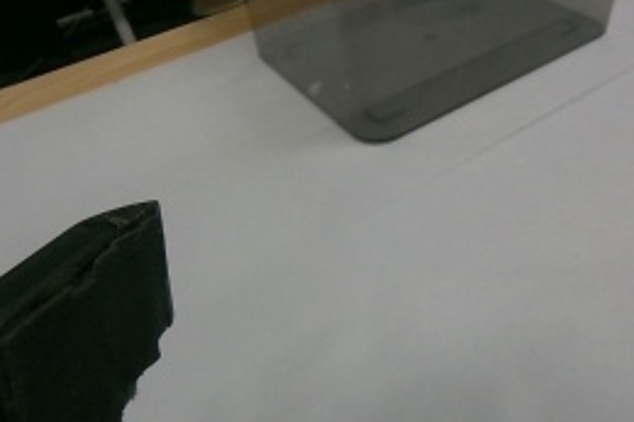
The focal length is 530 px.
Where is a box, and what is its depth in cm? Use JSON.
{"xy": [410, 6], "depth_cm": 27.3}
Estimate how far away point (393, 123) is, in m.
0.316
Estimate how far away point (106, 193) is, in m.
0.311
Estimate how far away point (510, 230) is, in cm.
26.7
